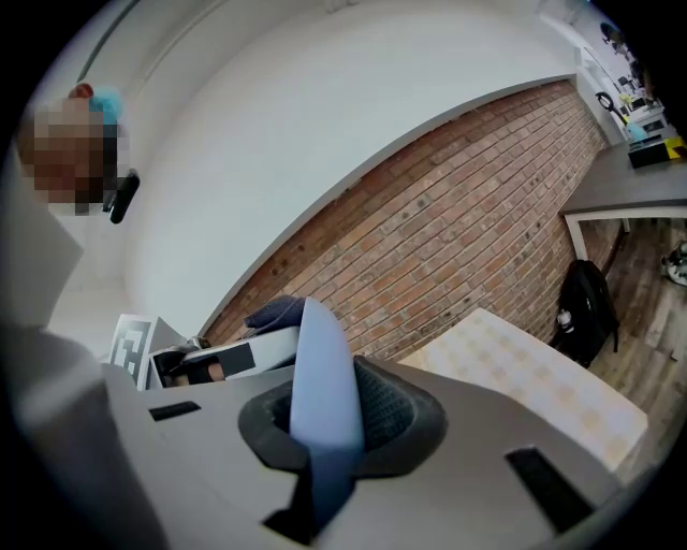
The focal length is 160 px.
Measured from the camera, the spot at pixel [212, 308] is 32 in away.
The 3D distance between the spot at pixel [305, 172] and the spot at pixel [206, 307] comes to 38 in.
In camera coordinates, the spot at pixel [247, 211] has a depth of 26 in.
